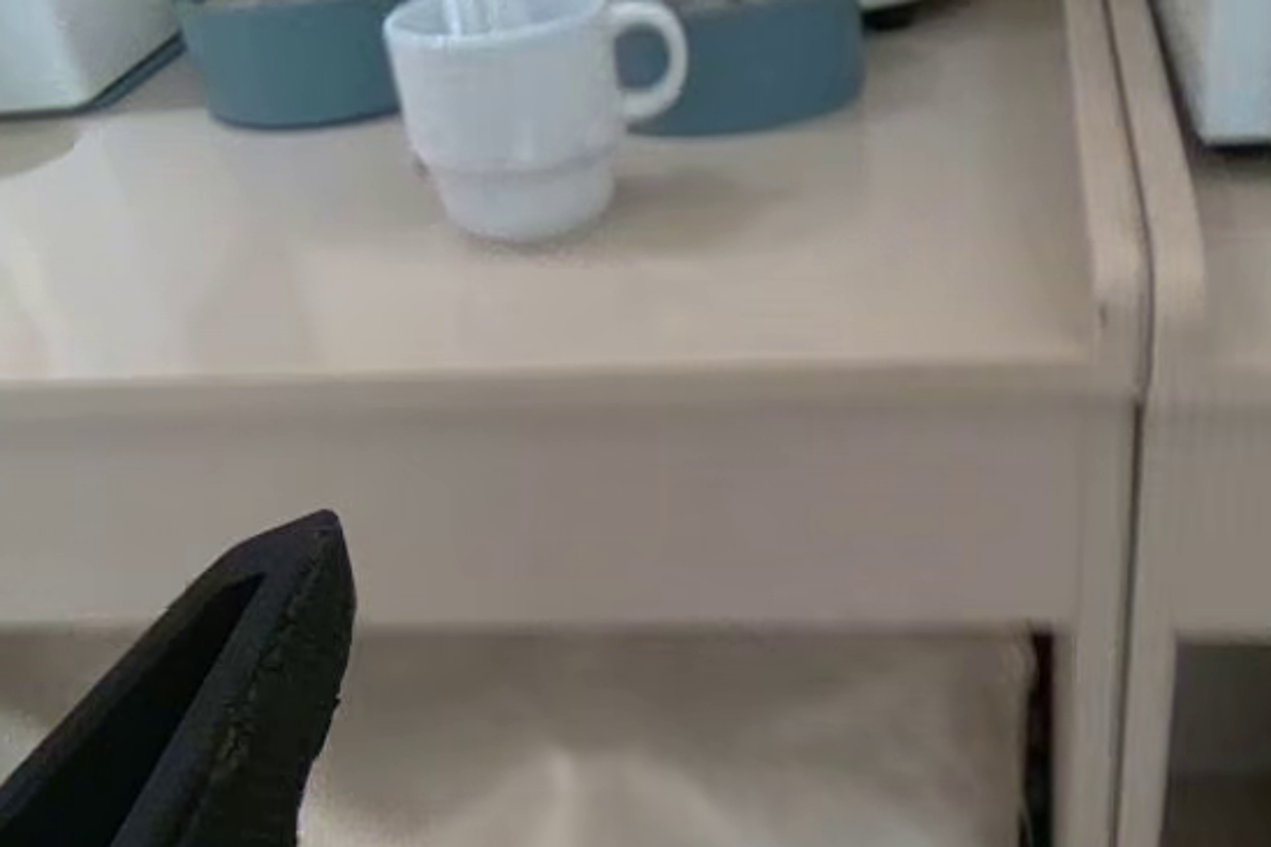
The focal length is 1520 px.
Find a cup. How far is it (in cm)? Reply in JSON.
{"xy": [522, 109], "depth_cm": 49.7}
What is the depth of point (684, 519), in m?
0.493
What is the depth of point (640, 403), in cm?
46.4
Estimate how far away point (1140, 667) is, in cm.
51.7
